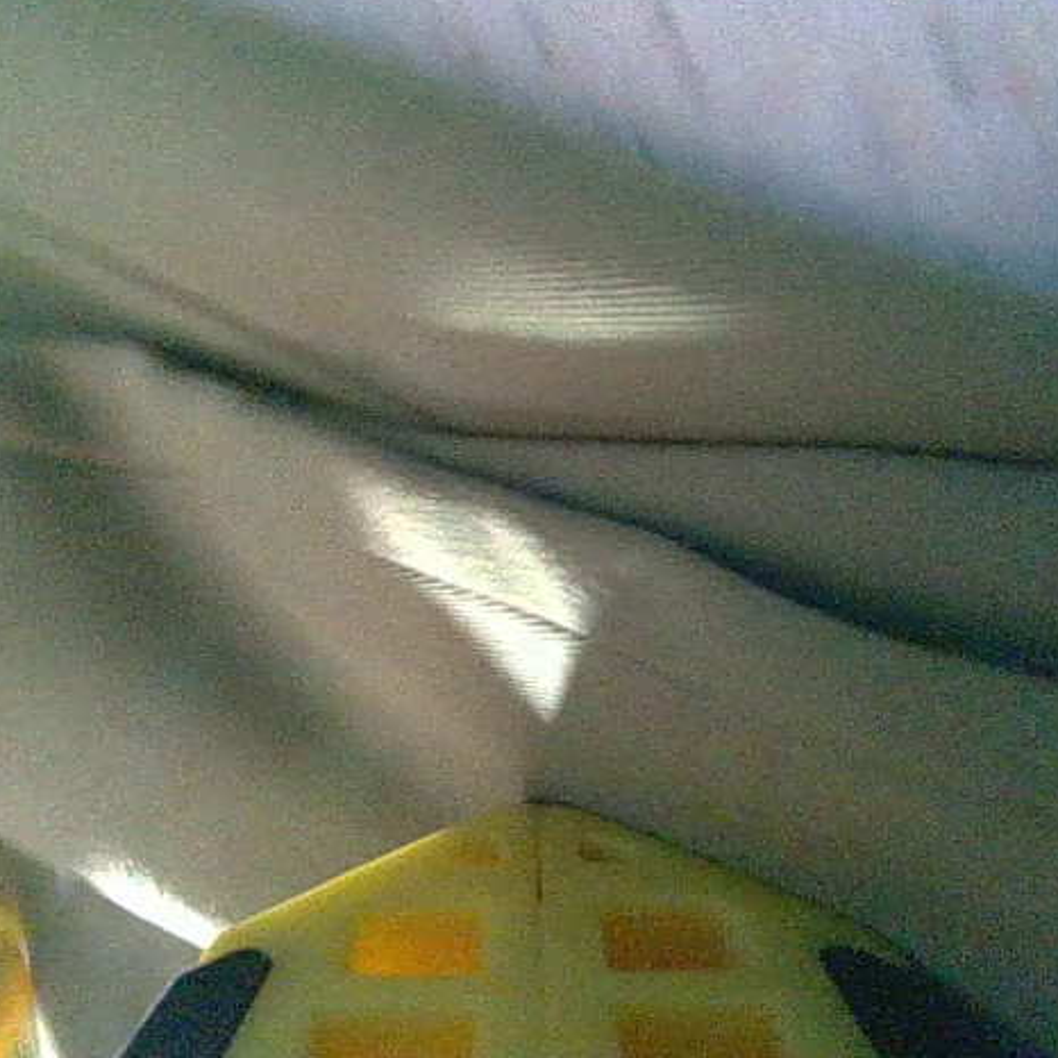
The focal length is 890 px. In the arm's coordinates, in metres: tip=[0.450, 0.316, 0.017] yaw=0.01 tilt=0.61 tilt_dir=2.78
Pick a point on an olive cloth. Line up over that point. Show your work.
Olive cloth: pixel (255, 605)
Going straight down, the gripper lands at: (544, 850)
Offset right in the image ≈ -0.046 m
Offset up in the image ≈ 0.018 m
Image right, in the arm's axes = (cos(yaw), sin(yaw)) = (cos(0.01), sin(0.01)) = (1.000, 0.010)
Image up, in the arm's axes = (-sin(yaw), cos(yaw)) = (-0.010, 1.000)
Move = offset right · image right + offset up · image up = -0.046 · (1.000, 0.010) + 0.018 · (-0.010, 1.000) = (-0.046, 0.018) m
Target = tip + move = (0.450, 0.316) + (-0.046, 0.018) = (0.404, 0.334) m
Distance to move = √((-0.046)² + 0.018²) = 0.049 m
Already lined up (within 0.02 m)? 0.049 ≥ 0.02, so no
